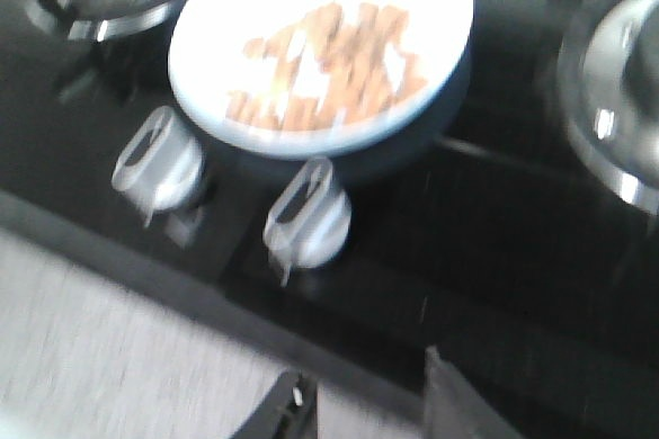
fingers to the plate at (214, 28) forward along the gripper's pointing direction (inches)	11.6
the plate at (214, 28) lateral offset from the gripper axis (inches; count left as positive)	+3.9
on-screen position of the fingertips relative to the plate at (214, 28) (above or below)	below
